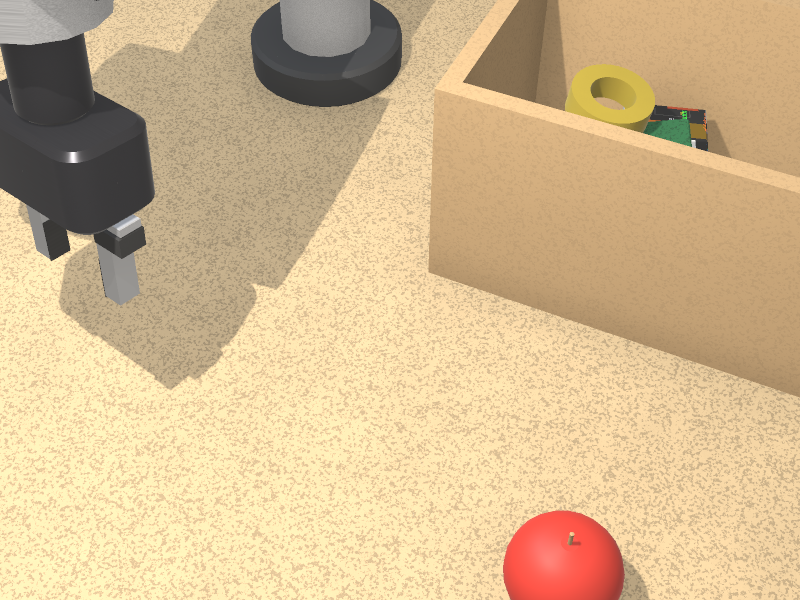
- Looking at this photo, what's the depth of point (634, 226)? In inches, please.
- It's roughly 28.1 in from the lens.
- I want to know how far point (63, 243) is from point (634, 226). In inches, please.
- Around 14.1 in, point to point.
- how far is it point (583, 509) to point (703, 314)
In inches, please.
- 6.1 in or so.
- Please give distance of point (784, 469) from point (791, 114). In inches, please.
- They're about 10.7 in apart.
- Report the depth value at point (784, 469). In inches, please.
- Roughly 28.2 in from the viewpoint.
